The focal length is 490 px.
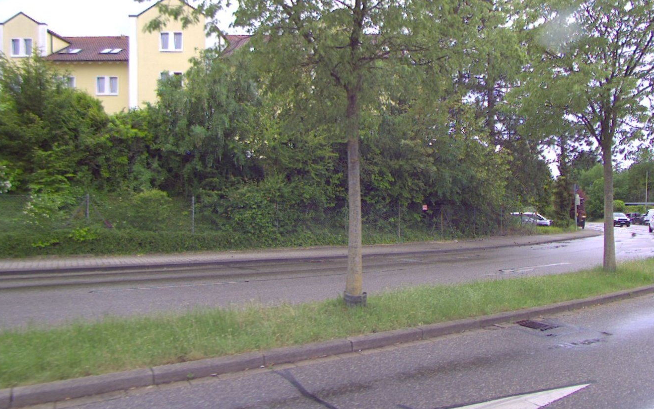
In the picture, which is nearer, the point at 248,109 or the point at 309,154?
the point at 248,109

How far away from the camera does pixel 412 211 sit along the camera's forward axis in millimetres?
21652

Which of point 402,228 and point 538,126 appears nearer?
point 538,126

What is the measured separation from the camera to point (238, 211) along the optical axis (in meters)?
16.4

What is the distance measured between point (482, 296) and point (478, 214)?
1920 cm

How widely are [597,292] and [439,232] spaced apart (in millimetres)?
15106

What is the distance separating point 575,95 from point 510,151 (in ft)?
56.0

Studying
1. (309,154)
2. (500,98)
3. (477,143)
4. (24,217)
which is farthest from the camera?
(477,143)

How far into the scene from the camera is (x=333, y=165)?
772 inches

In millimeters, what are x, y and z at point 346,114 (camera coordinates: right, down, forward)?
(251, -1080, 6129)

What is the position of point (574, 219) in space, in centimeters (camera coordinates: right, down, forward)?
(2262, 130, 4400)

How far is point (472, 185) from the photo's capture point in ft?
77.8

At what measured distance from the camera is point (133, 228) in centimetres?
1463

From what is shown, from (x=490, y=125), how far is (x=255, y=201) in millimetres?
15644

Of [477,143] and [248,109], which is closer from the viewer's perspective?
[248,109]

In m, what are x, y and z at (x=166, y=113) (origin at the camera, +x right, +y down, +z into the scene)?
(-5.53, -3.03, 17.10)

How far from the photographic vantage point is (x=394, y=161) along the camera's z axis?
20268mm

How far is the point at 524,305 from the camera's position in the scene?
6.92m

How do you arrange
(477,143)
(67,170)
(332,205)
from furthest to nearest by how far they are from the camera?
(477,143) > (332,205) > (67,170)

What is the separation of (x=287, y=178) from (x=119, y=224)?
20.8 feet

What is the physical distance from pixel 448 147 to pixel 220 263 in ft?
42.1

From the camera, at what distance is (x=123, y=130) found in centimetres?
1632

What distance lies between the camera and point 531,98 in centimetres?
993
